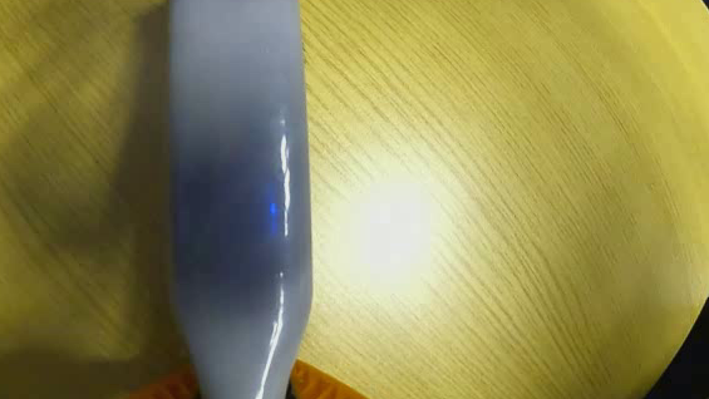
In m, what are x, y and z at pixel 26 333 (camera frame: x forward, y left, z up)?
(0.124, 0.138, -0.072)

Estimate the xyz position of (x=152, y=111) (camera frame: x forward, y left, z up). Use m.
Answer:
(0.136, 0.076, 0.039)

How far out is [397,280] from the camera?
0.17m

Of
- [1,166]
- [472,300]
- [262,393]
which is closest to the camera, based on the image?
[262,393]

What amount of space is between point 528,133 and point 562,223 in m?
0.06

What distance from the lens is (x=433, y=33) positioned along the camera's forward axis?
0.17m

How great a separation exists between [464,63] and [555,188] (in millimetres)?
89

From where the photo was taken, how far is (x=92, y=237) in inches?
5.18

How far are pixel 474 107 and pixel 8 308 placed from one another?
23.9cm

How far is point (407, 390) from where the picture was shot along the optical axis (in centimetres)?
18.0

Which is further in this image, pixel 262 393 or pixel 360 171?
pixel 360 171

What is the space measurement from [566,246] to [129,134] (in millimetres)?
228

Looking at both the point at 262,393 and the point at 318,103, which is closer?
the point at 262,393

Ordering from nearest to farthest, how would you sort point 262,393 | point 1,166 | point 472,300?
point 262,393
point 1,166
point 472,300

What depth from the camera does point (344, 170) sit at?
162 millimetres

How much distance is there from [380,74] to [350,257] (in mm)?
89

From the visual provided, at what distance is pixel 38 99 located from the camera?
12.0 cm

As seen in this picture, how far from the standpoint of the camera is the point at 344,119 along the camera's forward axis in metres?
0.16

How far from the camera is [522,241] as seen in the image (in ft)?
0.64

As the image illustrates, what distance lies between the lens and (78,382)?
13.2 cm

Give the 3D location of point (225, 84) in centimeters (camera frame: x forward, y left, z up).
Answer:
(8.3, 2.8, 3.0)

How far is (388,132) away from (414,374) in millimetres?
129

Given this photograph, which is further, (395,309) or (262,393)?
(395,309)
